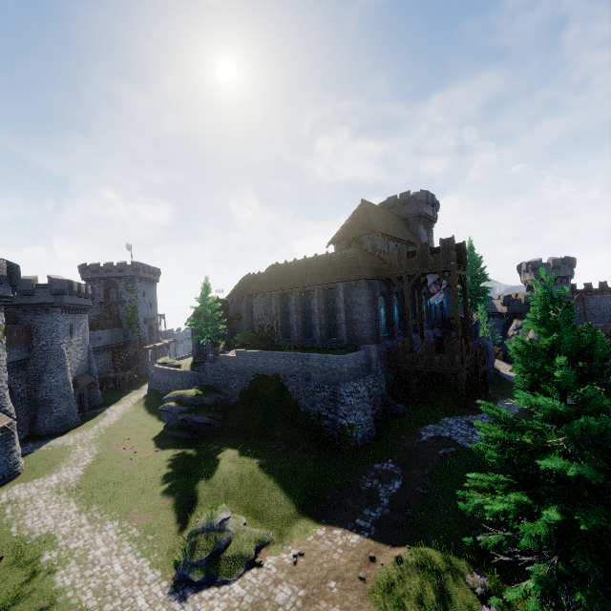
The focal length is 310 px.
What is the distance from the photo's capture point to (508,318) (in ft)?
187

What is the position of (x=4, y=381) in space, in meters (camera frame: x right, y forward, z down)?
(-24.36, 24.70, 6.14)

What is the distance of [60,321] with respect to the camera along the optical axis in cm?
3534

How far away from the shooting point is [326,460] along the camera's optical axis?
66.7ft

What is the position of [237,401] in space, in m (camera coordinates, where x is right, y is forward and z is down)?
(-6.79, 30.38, 9.54)

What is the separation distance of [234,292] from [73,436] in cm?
2413

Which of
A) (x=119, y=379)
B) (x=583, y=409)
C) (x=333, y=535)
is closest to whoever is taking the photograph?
(x=583, y=409)

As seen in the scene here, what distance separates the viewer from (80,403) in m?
40.2

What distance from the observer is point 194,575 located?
13.3 metres

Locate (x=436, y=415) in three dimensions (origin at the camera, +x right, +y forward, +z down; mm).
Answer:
(9406, 21891, 7901)

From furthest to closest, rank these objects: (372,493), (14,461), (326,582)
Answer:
(14,461), (372,493), (326,582)

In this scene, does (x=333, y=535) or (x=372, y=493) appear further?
(x=372, y=493)

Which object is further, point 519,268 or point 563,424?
point 519,268

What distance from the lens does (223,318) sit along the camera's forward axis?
142ft

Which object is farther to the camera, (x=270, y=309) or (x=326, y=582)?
(x=270, y=309)

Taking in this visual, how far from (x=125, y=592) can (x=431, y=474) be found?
50.2 ft

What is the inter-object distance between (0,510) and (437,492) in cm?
2698

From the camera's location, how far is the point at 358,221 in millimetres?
37969

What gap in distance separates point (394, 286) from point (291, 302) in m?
10.8

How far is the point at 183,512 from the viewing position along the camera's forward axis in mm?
18125

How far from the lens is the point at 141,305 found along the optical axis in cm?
6325

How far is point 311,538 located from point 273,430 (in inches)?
405

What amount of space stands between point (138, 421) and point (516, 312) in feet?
205
